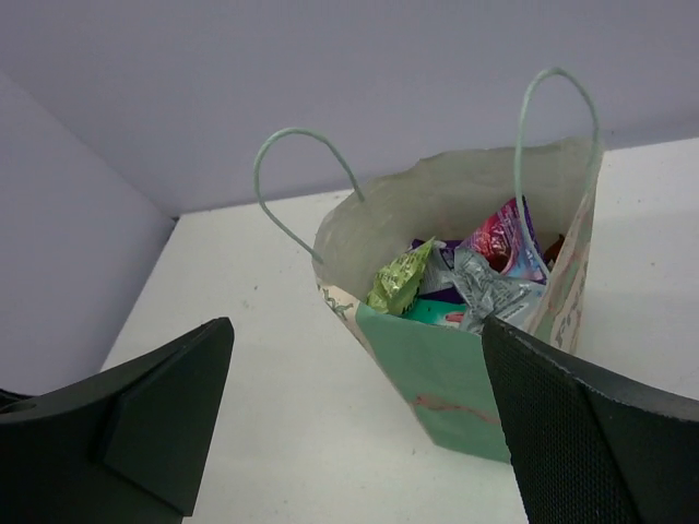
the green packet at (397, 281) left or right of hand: Right
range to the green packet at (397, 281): 38.6 centimetres
